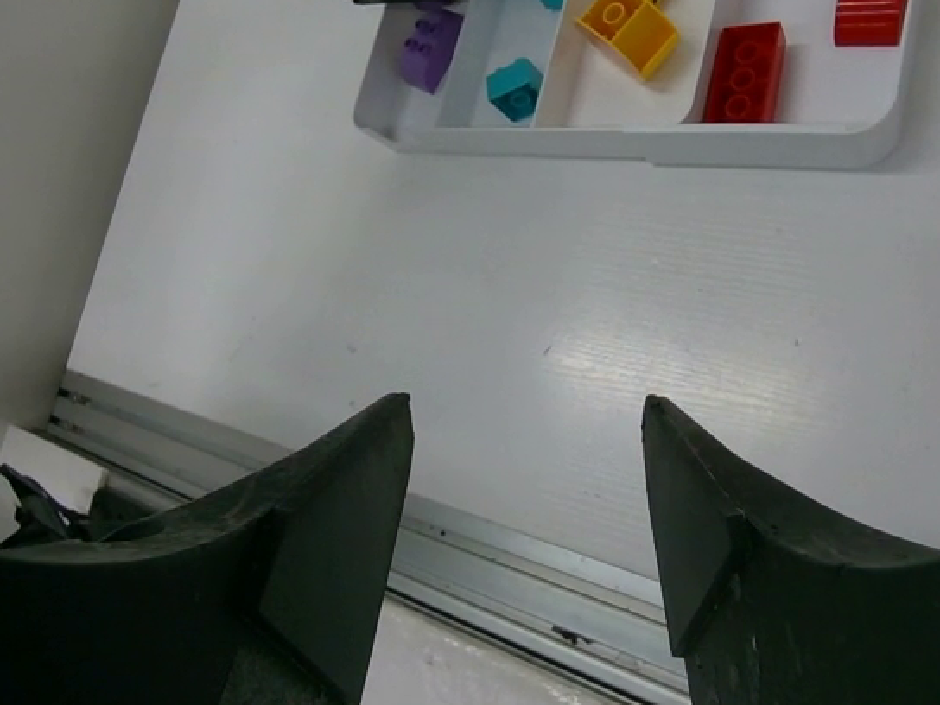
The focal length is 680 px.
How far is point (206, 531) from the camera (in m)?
0.07
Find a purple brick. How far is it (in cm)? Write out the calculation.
Location: (429, 49)
Edges: (416, 86), (442, 9)
Span in the image = sqrt((442 - 416)**2 + (86 - 9)**2) = 81 px
Real span ~ 5.8 cm
Distance from the camera = focal length * real span / span in the image = 680 * 5.8 / 81 = 48.7 cm
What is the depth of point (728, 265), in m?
0.37
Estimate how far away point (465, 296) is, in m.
0.46
